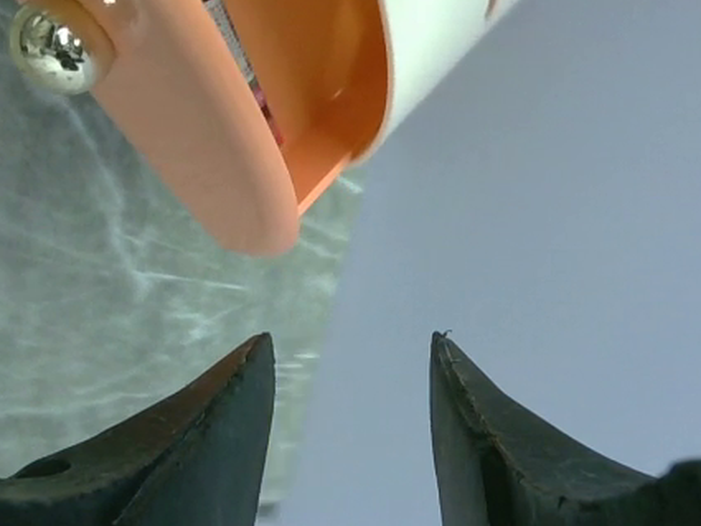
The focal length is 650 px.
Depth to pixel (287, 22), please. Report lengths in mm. 218 mm
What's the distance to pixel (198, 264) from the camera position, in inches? 18.8 in
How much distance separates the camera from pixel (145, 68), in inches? 6.3 in
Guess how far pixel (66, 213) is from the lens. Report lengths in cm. 39.2 cm
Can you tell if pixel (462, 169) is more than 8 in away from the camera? yes
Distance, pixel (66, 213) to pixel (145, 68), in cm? 26.2 cm
